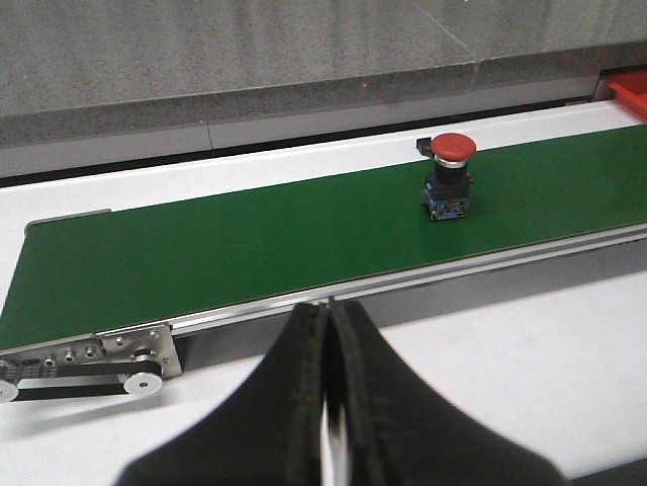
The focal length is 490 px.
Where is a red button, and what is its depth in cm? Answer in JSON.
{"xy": [455, 147], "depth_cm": 41.7}
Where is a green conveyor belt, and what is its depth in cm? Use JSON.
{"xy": [108, 270], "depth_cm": 42.4}
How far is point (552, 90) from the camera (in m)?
0.746
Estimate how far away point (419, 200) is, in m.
0.481
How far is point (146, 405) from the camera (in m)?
0.402
